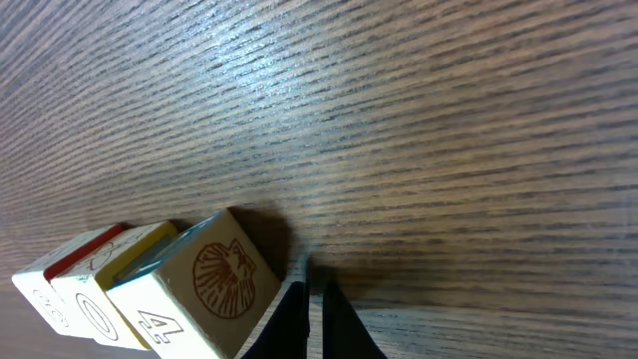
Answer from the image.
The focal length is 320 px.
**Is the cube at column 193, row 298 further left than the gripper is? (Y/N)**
Y

